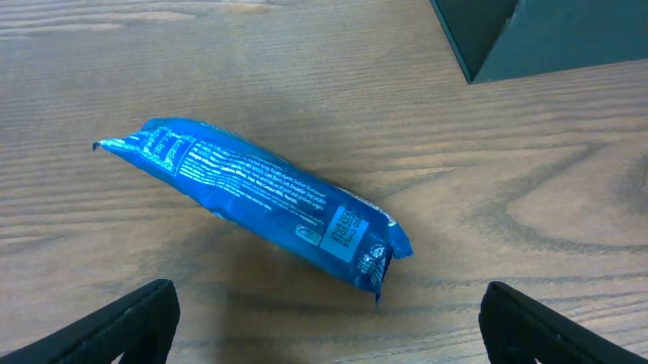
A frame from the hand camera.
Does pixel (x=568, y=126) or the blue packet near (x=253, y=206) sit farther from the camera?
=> Pixel (x=568, y=126)
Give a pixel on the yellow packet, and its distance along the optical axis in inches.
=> There isn't a yellow packet in this view.
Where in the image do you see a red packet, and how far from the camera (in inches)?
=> No red packet in view, so I can't say.
